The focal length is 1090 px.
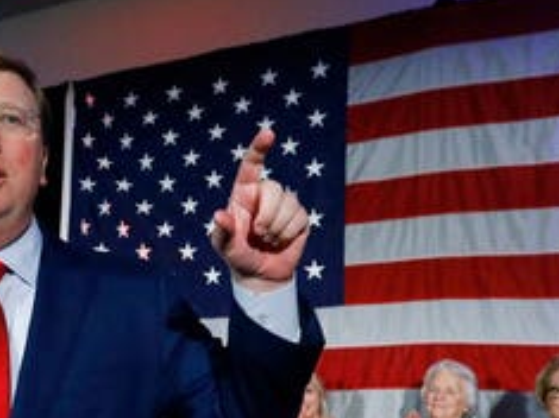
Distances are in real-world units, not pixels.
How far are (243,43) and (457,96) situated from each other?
1.33m

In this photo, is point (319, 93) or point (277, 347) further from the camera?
point (319, 93)

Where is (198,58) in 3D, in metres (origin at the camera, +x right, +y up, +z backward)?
(-0.39, 0.72, -5.24)

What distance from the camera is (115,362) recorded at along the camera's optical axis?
53.2 inches

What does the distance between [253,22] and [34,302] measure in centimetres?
436

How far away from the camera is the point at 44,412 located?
49.7 inches

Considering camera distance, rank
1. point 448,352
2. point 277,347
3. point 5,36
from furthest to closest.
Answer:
point 5,36, point 448,352, point 277,347

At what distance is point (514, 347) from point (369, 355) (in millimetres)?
570

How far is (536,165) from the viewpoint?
4.43 meters

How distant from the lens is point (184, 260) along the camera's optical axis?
5.01 metres

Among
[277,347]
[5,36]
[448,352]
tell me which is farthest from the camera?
[5,36]

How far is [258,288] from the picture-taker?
129cm

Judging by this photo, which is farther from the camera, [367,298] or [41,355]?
[367,298]

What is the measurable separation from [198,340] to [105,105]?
13.5ft

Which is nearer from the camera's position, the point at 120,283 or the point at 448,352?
the point at 120,283

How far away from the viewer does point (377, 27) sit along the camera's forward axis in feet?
15.9

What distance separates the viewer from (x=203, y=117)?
5.14 metres

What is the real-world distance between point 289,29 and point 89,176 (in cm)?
122

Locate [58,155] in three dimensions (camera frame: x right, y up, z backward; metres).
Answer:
(-1.12, 0.28, -5.48)

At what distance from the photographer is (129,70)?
18.0 ft

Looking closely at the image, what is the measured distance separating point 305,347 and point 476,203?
10.8 feet

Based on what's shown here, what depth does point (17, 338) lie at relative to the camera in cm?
137

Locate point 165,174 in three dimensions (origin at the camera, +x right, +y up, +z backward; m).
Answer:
(-0.54, 0.16, -5.13)
